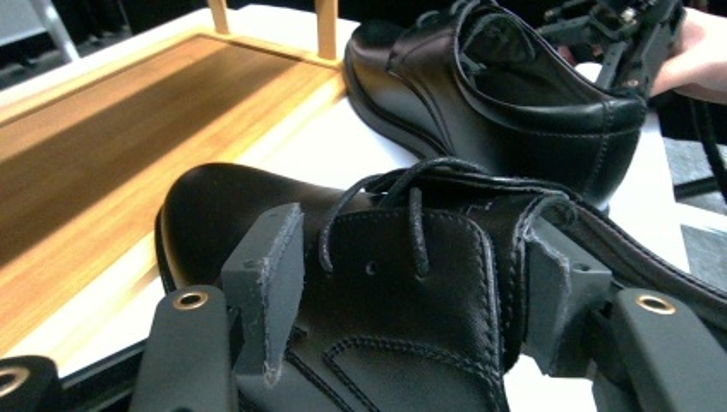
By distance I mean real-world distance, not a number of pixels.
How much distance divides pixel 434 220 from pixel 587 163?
12.7cm

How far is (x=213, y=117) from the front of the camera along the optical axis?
0.31m

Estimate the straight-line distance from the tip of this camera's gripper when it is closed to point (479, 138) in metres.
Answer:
0.11

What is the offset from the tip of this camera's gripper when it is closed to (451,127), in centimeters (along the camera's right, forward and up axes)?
(4.1, 10.1, 5.1)

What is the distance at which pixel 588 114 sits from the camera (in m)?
0.17

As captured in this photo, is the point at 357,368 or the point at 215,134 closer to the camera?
the point at 357,368

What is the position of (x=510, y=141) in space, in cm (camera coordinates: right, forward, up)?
(7.4, 18.4, 3.2)

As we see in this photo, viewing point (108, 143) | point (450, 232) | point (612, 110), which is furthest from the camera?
point (108, 143)

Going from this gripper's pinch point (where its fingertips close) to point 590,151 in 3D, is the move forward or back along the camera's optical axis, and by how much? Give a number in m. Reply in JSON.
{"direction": "forward", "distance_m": 0.060}

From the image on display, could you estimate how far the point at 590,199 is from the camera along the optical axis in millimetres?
182

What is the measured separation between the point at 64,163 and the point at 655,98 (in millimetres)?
491

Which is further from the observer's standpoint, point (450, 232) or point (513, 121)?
point (513, 121)

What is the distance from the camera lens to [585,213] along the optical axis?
0.11m

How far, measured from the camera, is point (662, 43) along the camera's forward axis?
0.27 m

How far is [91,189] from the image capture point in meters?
0.24

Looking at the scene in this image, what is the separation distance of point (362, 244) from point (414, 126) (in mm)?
181

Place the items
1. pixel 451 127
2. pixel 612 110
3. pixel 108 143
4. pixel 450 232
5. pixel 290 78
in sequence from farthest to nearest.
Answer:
pixel 290 78, pixel 108 143, pixel 451 127, pixel 612 110, pixel 450 232

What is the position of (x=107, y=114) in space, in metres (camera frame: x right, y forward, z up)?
(-0.211, 0.305, 0.075)

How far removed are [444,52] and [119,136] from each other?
0.25 metres

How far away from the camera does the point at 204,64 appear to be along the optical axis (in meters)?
0.37

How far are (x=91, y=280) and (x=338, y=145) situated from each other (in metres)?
0.18

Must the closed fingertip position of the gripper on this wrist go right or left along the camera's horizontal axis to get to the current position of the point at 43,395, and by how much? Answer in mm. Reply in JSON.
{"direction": "left", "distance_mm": 53}

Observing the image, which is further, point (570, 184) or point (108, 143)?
point (108, 143)

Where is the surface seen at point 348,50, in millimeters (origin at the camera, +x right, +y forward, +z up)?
(-11, 331, 138)

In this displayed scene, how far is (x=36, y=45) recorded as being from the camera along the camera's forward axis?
5.685 ft

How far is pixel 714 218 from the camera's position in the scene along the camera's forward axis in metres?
1.14

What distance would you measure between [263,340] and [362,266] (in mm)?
31
